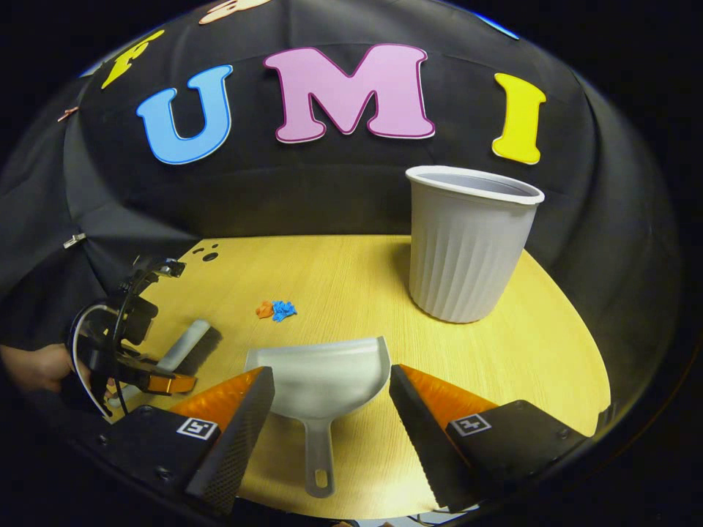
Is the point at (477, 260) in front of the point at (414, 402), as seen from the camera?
no
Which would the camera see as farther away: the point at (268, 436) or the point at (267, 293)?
the point at (267, 293)
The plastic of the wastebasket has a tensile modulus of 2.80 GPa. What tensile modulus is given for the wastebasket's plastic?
The wastebasket's plastic has a tensile modulus of 2.80 GPa.
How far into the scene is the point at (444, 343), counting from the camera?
approximately 32.9 centimetres
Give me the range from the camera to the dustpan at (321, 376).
approximately 28.3 centimetres
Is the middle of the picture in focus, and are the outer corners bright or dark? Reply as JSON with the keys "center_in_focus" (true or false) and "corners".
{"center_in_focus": true, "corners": "dark"}
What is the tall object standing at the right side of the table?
A grey plastic bin
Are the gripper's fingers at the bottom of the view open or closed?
Open
